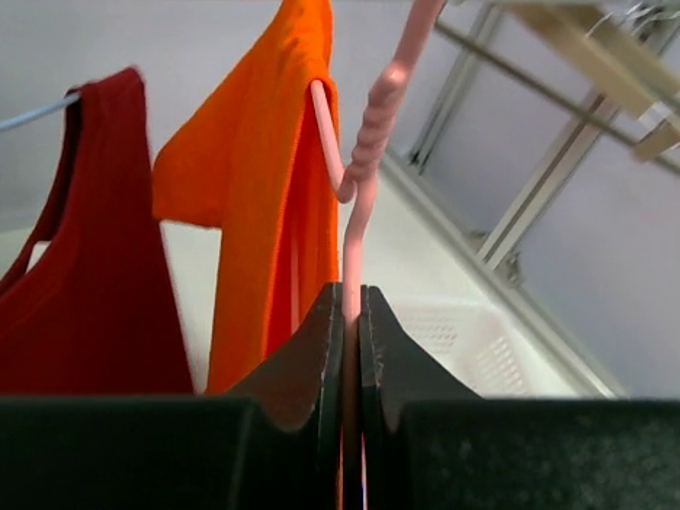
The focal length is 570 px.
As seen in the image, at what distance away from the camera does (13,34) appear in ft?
1.902

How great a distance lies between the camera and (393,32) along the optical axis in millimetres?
849

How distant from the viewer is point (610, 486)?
31 mm

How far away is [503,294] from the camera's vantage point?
2.884 feet

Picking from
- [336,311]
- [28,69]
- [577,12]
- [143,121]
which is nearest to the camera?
[336,311]

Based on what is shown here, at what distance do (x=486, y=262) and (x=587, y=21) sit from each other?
0.429 m

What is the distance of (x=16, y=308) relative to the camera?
0.291 m

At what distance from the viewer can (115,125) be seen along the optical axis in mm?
392

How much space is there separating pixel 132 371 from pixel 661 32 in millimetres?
646

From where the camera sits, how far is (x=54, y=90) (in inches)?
25.56

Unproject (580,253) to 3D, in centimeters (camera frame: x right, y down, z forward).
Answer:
(36.9, -0.2, 85.3)

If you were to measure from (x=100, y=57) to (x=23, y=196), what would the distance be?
0.729 feet

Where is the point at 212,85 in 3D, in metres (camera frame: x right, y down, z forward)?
(-0.170, -0.229, 0.756)

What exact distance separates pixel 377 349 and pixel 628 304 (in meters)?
0.828

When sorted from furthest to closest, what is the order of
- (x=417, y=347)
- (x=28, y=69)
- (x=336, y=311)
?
(x=28, y=69) → (x=336, y=311) → (x=417, y=347)

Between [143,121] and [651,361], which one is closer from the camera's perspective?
[143,121]

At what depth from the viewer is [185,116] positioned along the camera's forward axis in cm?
77.3

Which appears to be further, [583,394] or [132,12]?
[583,394]

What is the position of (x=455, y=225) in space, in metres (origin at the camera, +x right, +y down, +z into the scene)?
(0.194, -0.049, 0.942)

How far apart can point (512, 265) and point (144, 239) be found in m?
0.595

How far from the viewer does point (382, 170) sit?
40.58 inches

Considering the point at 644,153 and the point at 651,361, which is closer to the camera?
the point at 644,153

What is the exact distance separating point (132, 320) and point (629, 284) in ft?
2.208
